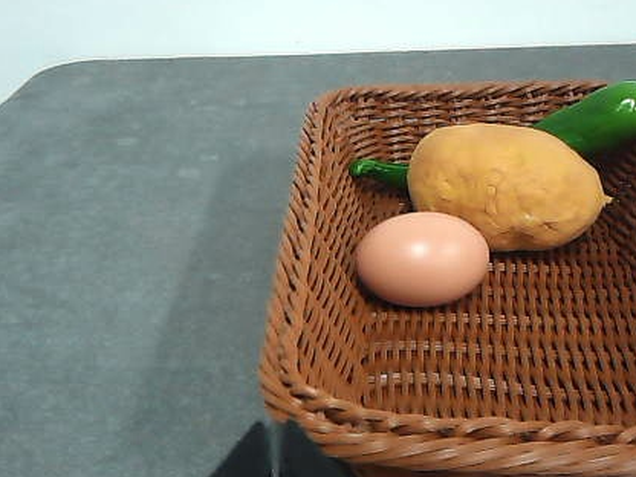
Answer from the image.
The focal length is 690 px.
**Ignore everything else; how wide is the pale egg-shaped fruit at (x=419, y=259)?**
0.058 meters

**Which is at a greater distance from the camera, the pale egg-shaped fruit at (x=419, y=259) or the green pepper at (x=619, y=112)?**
The green pepper, I'd say.

